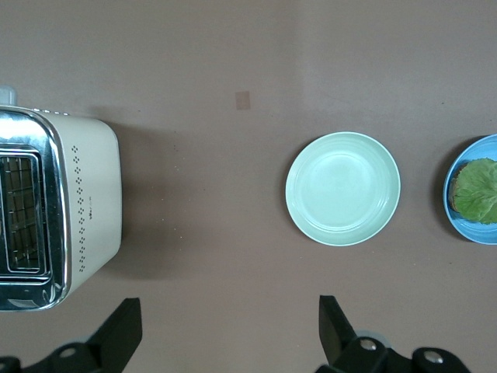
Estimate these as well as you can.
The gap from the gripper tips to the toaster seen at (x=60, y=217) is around 11.3 inches.
